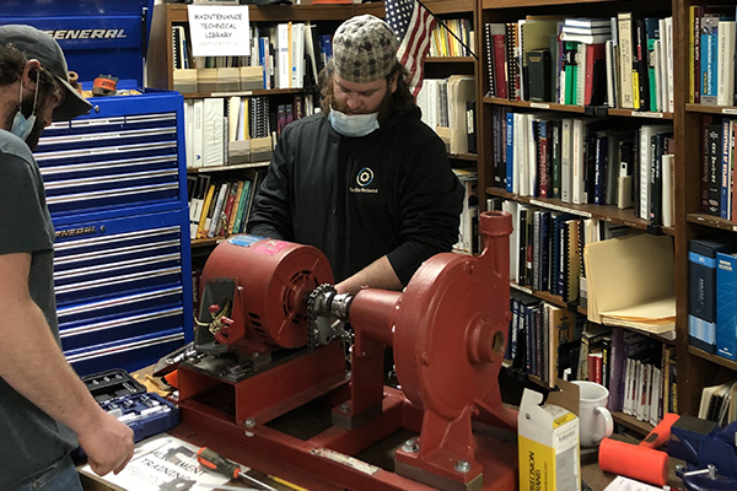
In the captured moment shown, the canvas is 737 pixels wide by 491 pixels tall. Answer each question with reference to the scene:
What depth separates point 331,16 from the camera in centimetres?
406

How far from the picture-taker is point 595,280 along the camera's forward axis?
2812 mm

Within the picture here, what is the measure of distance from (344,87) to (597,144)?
119cm

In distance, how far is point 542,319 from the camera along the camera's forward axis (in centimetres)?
328

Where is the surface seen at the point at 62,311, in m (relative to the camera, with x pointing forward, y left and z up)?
(2.98, 1.12, -0.24)

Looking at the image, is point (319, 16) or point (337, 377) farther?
point (319, 16)

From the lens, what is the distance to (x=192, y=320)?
3271mm

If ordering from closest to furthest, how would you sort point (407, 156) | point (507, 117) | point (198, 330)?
1. point (198, 330)
2. point (407, 156)
3. point (507, 117)

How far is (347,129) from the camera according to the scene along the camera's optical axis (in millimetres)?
2268

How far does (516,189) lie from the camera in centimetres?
335

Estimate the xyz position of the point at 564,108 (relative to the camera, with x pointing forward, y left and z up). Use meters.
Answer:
(3.00, -0.72, 0.50)

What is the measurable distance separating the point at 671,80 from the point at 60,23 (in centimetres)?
214

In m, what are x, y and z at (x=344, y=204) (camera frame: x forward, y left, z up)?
(2.26, 0.07, 0.11)

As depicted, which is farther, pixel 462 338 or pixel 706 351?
pixel 706 351

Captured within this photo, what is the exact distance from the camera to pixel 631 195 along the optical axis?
290 centimetres

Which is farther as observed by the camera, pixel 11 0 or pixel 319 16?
pixel 319 16

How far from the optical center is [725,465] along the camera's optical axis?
1.37 m

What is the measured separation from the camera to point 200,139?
3.76 m

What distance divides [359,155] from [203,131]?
1.70 meters

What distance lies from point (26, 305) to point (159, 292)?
6.66 ft

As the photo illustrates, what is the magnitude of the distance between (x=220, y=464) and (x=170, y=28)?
8.48 feet

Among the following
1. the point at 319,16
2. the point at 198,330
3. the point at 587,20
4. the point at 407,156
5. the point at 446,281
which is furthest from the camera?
the point at 319,16

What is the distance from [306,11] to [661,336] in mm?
2321
